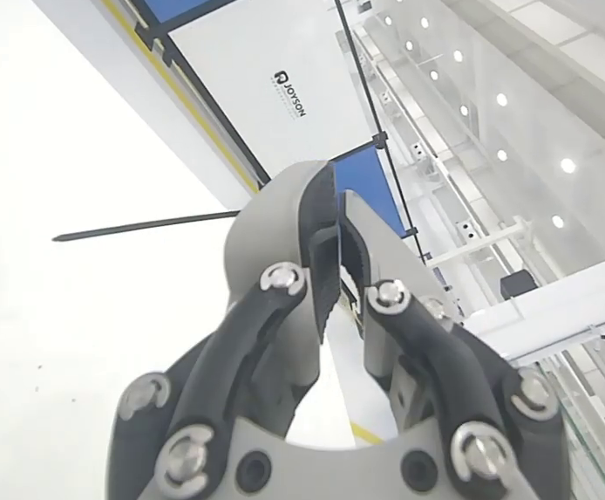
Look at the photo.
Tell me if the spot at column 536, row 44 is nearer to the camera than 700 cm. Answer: yes
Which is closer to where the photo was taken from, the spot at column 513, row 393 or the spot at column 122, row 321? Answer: the spot at column 513, row 393
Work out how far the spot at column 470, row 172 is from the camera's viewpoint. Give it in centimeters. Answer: 645 cm
